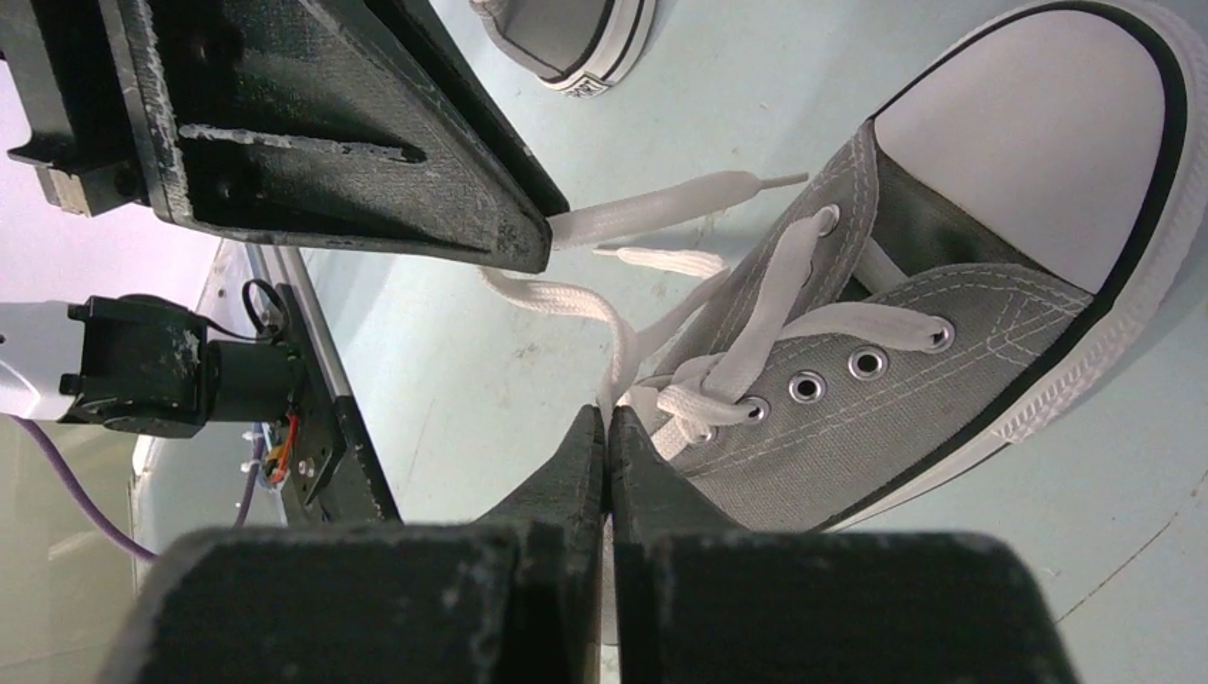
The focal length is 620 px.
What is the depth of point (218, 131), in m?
0.128
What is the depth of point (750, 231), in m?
0.236
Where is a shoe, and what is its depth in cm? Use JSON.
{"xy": [949, 285], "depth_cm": 14.5}
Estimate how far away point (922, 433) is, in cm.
15.7
